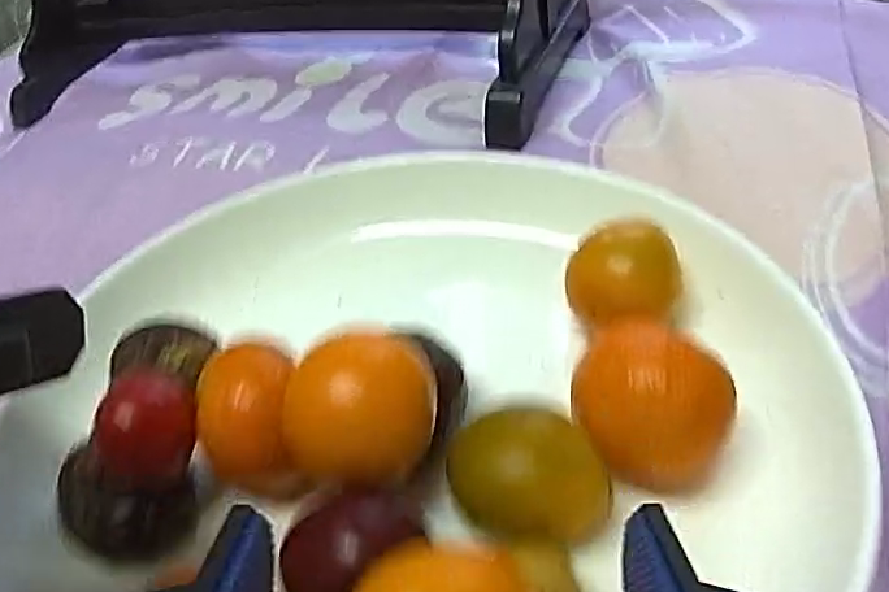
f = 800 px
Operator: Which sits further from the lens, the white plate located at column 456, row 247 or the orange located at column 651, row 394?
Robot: white plate
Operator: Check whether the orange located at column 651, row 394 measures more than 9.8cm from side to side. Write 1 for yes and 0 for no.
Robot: 0
